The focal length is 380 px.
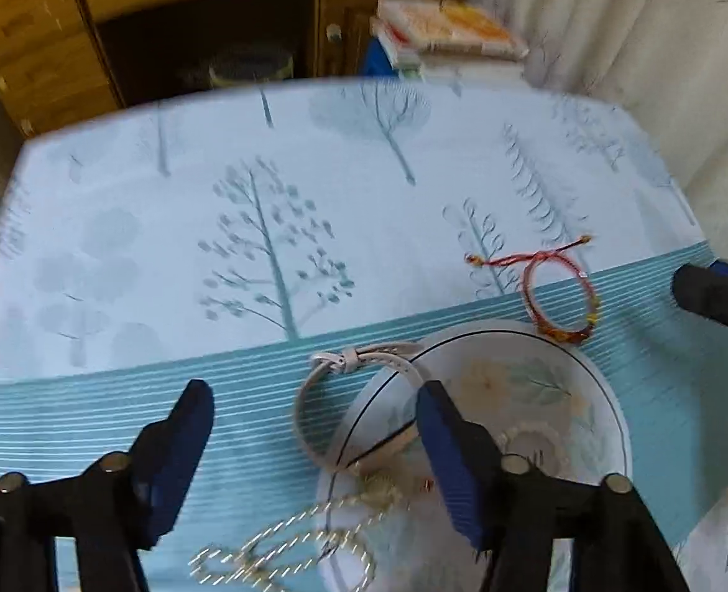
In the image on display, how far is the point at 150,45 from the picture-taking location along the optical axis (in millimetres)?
619

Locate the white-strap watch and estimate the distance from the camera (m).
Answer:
[350,404], 0.187 m

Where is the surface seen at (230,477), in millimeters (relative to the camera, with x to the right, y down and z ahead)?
(-62, 90, 164)

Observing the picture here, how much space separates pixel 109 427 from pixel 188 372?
0.182 feet

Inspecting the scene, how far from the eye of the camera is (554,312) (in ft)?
0.740

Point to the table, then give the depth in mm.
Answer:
[250,218], 221 mm

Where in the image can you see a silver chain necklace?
[288, 560]

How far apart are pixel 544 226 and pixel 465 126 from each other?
0.102 metres

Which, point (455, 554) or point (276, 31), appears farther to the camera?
point (276, 31)

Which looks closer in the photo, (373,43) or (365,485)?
(365,485)

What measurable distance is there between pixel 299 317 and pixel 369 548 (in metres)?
0.127

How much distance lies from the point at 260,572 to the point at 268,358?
113 millimetres

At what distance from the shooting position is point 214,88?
33.57 inches

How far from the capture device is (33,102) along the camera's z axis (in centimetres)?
58.5

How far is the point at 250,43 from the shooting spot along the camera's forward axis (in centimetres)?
70.3

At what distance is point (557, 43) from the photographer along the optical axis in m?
0.535

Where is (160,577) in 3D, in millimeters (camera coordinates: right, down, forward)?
(-97, 146, 135)

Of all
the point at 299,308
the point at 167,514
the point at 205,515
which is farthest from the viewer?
the point at 299,308

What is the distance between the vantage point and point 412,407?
0.627 feet

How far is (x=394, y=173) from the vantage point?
24.9 centimetres
